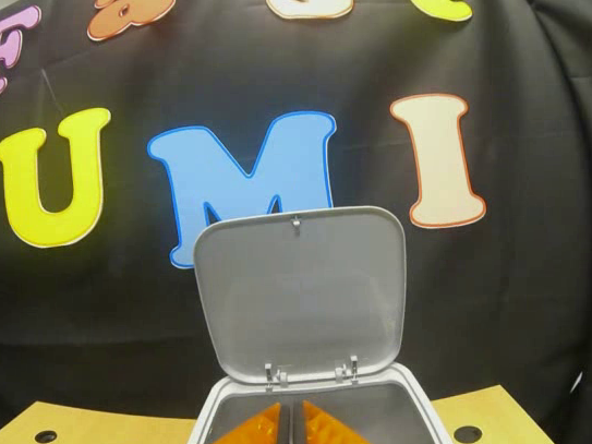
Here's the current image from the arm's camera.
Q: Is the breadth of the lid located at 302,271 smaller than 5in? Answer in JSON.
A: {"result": false}
